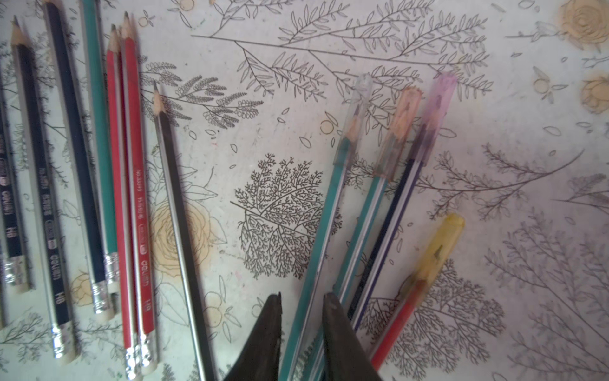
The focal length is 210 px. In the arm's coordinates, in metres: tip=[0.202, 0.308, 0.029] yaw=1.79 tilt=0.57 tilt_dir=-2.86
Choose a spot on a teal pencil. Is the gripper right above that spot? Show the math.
Teal pencil: pixel (352, 132)
Going straight down, the gripper lands at: (303, 297)
Offset right in the picture ~ 0.025 m
Offset up in the picture ~ 0.079 m
Picture right, in the arm's axes = (cos(yaw), sin(yaw)) = (cos(1.79), sin(1.79)) = (-0.217, 0.976)
Picture up, in the arm's axes = (-sin(yaw), cos(yaw)) = (-0.976, -0.217)
Move = offset right * picture right + offset up * picture up = 0.025 * (-0.217, 0.976) + 0.079 * (-0.976, -0.217) = (-0.083, 0.007) m
New position = tip + move = (0.202, 0.308) + (-0.083, 0.007) = (0.119, 0.315) m
Distance to move = sqrt((-0.083)**2 + 0.007**2) = 0.083 m
Lined up (within 0.02 m)? 0.083 >= 0.02, so no
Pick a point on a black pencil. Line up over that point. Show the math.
Black pencil: pixel (51, 256)
Going straight down, the gripper lands at: (303, 297)
Offset right in the picture ~ -0.136 m
Offset up in the picture ~ 0.017 m
Picture right, in the arm's axes = (cos(yaw), sin(yaw)) = (cos(1.79), sin(1.79)) = (-0.217, 0.976)
Picture up, in the arm's axes = (-sin(yaw), cos(yaw)) = (-0.976, -0.217)
Move = offset right * picture right + offset up * picture up = -0.136 * (-0.217, 0.976) + 0.017 * (-0.976, -0.217) = (0.013, -0.136) m
New position = tip + move = (0.202, 0.308) + (0.013, -0.136) = (0.215, 0.172) m
Distance to move = sqrt(0.013**2 + (-0.136)**2) = 0.137 m
Lined up already (within 0.02 m)? 0.137 >= 0.02, so no
